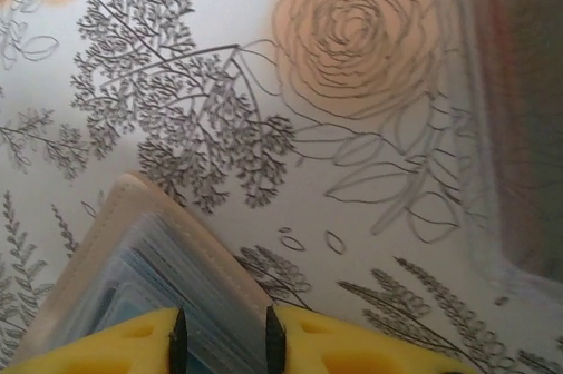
what's the forward distance to the red credit cards seen at (520, 50) from the fingertips along the tool axis
Report lengths in millimeters. Answer in JSON.
=> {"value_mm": 7}
Up or down, in the image from the gripper's camera, to point the fingers at the red credit cards seen at (520, 50)? Answer in JSON.
=> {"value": "up"}
Side offset from my fingertips to the red credit cards seen at (520, 50)? Report lengths in millimeters. Answer in JSON. Count right as positive.
=> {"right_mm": 51}
